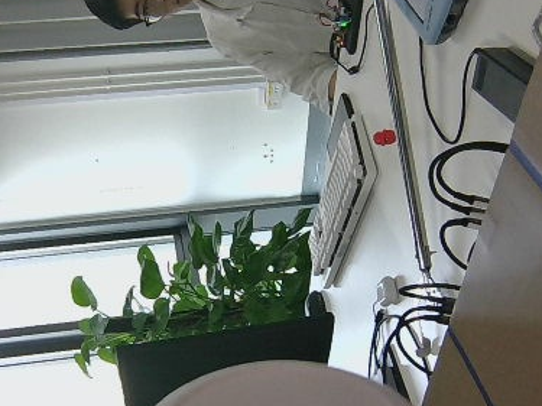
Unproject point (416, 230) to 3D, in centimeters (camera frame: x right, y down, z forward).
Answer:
(19.5, 3.7, 91.6)

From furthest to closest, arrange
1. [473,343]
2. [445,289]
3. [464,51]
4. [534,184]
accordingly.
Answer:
1. [445,289]
2. [464,51]
3. [473,343]
4. [534,184]

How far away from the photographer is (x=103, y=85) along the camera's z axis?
3610mm

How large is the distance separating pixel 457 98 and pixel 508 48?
0.12m

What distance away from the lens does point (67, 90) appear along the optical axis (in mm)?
3575

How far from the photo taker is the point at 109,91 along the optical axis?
3.64 meters

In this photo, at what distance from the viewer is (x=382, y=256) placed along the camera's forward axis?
1.16 metres

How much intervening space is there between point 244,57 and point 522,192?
1.17 m

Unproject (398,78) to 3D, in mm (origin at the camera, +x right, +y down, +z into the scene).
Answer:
(167, -164, 908)

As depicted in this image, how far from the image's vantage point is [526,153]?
57.2cm

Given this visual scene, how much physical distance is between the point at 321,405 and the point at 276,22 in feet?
4.91

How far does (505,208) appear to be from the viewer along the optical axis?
24.09 inches

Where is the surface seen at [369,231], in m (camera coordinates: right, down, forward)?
(0.175, 0.052, 1.212)

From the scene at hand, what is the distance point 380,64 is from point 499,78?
405mm

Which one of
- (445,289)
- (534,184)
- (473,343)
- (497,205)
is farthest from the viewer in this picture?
(445,289)

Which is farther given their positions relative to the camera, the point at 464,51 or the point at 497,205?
the point at 464,51

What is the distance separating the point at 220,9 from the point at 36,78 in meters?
2.26

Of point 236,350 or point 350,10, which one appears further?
point 350,10

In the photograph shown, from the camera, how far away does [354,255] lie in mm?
1313

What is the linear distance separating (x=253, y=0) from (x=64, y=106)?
2388 mm

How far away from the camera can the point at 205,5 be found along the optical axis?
1558 mm

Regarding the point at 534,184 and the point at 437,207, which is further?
the point at 437,207

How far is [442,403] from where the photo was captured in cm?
77.7
